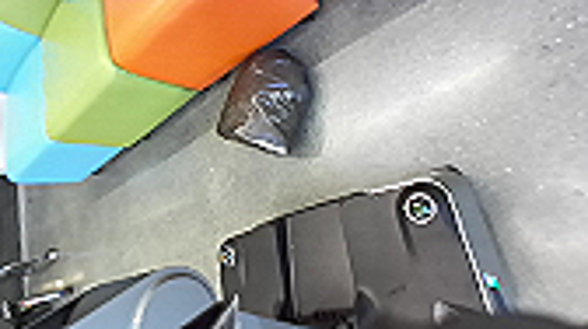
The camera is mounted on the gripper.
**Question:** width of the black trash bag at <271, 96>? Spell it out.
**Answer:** two hundred nineteen millimetres

